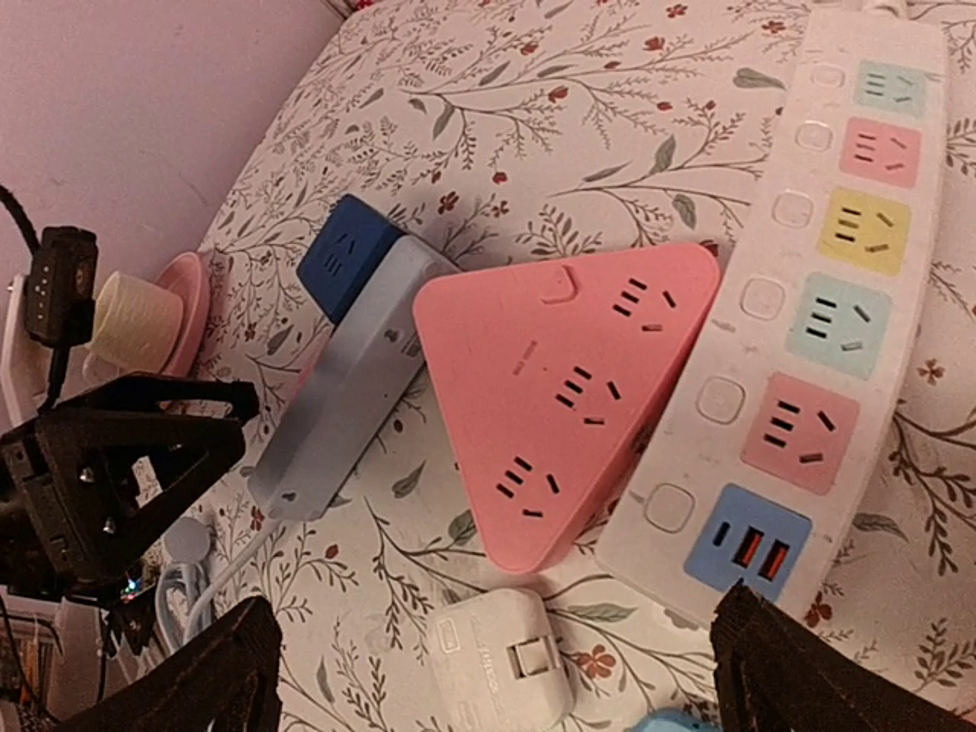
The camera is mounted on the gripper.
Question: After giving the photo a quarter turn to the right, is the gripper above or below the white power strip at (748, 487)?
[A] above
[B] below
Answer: A

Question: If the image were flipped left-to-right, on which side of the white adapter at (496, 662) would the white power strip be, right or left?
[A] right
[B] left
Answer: B

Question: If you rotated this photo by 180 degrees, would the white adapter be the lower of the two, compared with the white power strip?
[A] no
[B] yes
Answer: A

